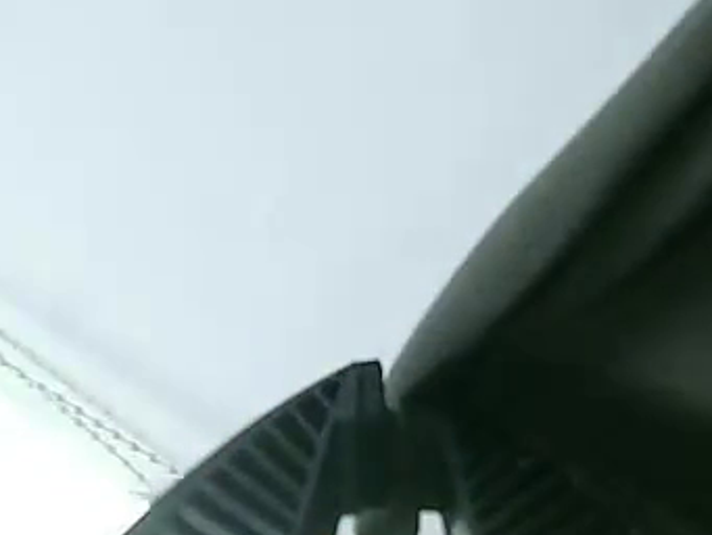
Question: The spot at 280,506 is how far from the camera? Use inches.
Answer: 4.2 inches

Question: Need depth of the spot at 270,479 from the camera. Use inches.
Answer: 4.4 inches

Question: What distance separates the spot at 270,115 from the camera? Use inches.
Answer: 17.5 inches

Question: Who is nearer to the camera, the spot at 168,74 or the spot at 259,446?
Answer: the spot at 259,446

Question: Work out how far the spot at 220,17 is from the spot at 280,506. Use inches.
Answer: 14.1 inches

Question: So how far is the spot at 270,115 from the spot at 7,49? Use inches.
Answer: 4.9 inches

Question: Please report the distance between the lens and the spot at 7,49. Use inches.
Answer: 17.7 inches

